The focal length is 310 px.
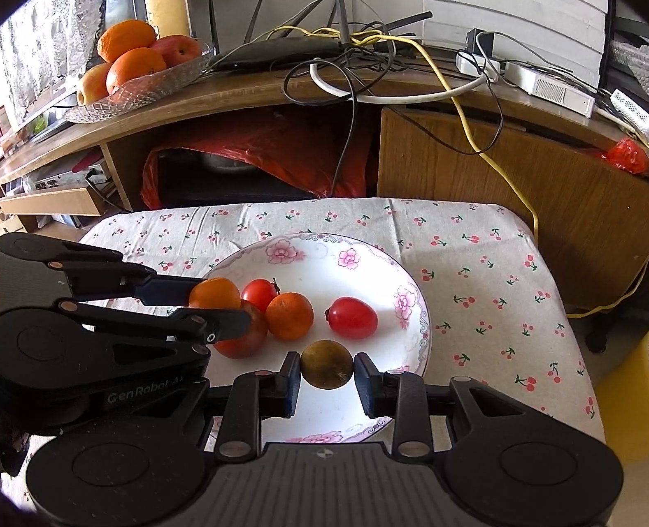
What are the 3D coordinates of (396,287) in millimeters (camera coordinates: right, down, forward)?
(54, 18, 223)

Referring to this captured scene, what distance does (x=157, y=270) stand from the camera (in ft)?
0.949

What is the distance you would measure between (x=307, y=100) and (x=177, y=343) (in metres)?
0.256

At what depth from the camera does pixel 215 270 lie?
244mm

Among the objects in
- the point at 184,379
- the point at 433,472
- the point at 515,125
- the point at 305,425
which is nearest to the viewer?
the point at 433,472

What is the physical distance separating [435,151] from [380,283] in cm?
16.6

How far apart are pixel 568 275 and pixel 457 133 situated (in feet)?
0.836

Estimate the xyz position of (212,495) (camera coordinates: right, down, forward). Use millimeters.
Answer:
(-20, 40, 39)

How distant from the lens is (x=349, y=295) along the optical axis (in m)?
0.243

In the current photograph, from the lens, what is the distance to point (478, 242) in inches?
10.84

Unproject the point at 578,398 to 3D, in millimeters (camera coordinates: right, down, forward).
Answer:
(194, 98, 155)

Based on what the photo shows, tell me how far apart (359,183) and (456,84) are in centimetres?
21.5

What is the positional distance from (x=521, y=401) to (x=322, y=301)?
0.174 m

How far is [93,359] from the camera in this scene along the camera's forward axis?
0.069 metres

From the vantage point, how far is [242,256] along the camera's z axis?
0.839ft

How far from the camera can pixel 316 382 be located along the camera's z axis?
0.435ft

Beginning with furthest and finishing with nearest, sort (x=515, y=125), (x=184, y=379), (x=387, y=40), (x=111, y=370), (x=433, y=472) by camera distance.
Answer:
(x=387, y=40) → (x=515, y=125) → (x=184, y=379) → (x=111, y=370) → (x=433, y=472)

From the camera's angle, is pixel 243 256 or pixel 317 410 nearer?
pixel 317 410

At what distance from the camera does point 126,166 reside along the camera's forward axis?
40.2 centimetres

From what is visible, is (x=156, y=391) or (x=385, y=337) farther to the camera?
(x=385, y=337)

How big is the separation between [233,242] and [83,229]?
63.9 centimetres

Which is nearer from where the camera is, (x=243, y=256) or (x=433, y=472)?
(x=433, y=472)

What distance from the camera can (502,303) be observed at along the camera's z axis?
0.229 m
